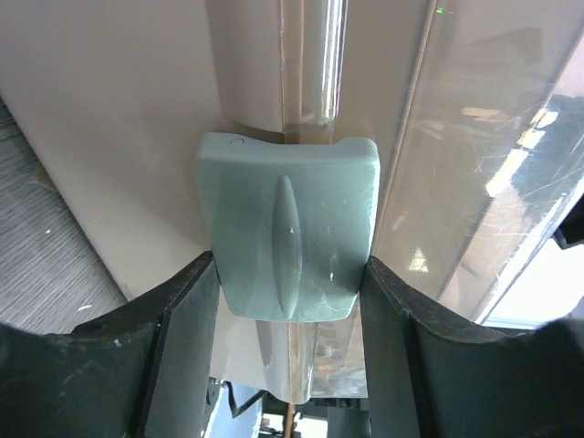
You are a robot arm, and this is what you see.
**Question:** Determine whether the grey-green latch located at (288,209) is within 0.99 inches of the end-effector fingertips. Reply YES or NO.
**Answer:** NO

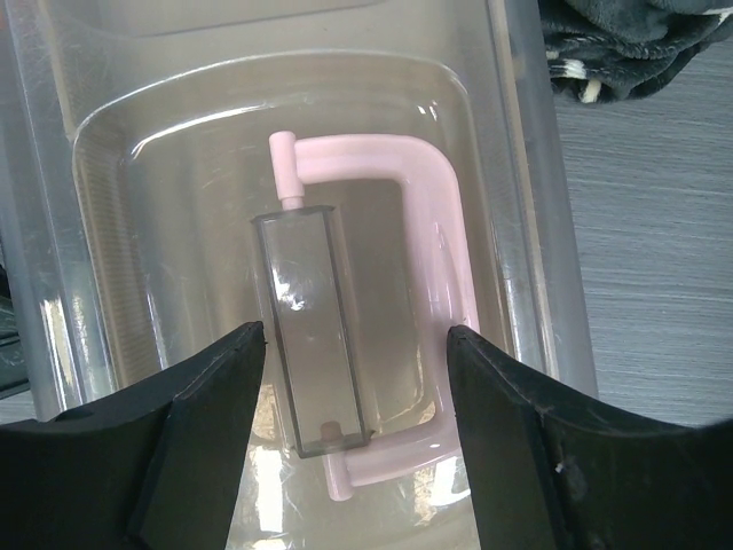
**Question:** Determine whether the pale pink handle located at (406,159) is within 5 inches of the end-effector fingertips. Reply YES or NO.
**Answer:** YES

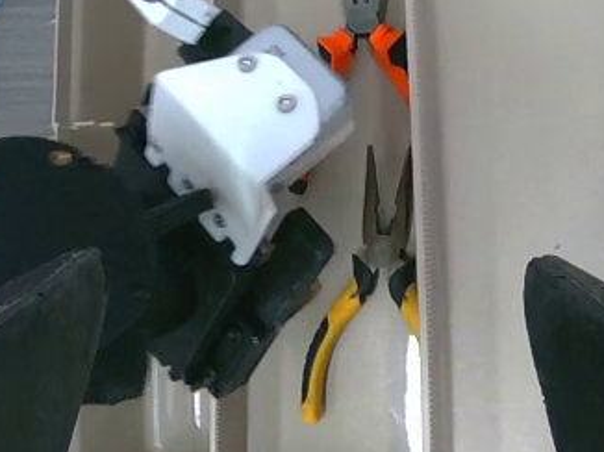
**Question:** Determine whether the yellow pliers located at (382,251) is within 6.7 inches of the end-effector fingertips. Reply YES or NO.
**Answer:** NO

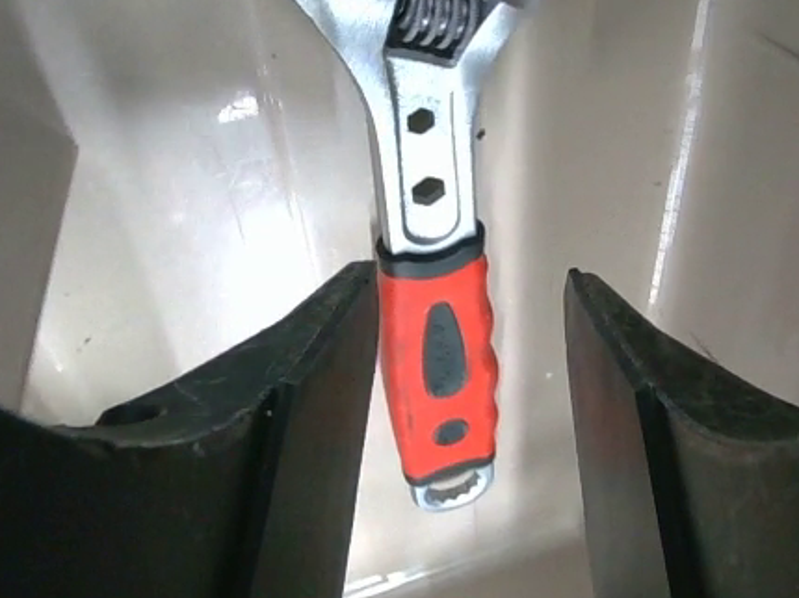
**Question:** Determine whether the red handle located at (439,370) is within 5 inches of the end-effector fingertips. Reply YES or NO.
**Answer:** YES

